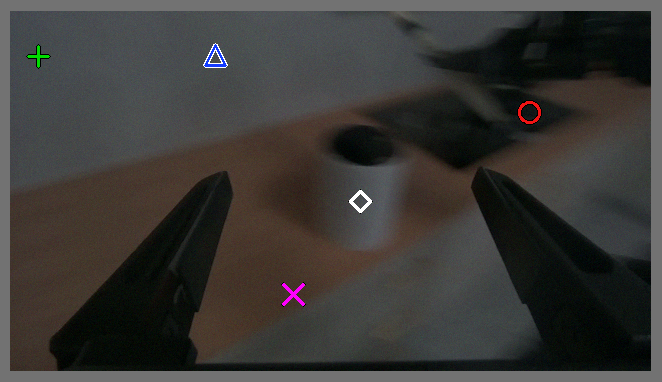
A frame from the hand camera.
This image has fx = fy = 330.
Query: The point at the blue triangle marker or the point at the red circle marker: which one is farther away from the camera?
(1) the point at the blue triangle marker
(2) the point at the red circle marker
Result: (2)
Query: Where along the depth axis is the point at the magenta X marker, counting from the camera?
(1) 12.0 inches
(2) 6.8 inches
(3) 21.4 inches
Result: (3)
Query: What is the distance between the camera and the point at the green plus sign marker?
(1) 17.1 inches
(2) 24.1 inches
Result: (2)
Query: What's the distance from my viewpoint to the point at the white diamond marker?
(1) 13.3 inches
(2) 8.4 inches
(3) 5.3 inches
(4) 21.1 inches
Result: (4)
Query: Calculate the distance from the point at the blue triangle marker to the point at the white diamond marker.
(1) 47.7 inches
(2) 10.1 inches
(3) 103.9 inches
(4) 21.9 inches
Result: (4)
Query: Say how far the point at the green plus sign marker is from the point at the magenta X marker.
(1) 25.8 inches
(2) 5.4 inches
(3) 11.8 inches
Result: (1)
